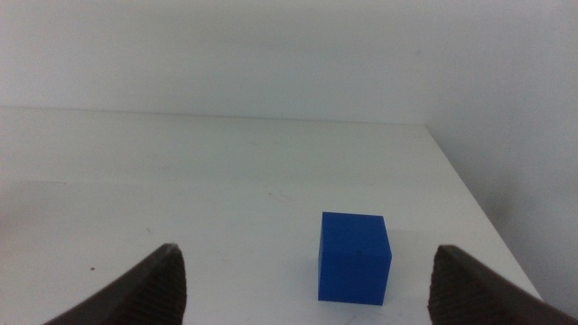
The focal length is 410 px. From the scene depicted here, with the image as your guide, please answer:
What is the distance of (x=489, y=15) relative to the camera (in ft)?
1.885

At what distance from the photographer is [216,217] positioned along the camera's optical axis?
0.407m

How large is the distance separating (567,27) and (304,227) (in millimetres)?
437

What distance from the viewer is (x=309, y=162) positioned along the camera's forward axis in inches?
20.47

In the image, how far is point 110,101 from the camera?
2.119 ft

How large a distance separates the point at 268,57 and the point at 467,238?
373 millimetres

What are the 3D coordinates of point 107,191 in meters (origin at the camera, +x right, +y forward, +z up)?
(-0.189, 0.443, -0.030)

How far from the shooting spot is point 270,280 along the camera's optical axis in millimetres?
333

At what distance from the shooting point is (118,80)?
630 millimetres

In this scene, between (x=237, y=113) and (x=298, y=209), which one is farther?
(x=237, y=113)

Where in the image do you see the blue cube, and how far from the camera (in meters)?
[354,255], 0.287 meters

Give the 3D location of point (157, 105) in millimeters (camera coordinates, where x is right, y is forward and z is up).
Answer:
(-198, 646, 94)

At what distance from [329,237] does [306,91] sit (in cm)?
36.8

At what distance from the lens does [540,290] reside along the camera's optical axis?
21.60 inches

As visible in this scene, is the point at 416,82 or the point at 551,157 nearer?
the point at 551,157

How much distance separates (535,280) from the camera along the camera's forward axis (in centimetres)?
56.1

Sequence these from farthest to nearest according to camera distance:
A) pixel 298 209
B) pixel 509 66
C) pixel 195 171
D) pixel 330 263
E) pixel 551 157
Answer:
pixel 509 66 → pixel 551 157 → pixel 195 171 → pixel 298 209 → pixel 330 263

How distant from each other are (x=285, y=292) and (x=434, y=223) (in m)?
0.180
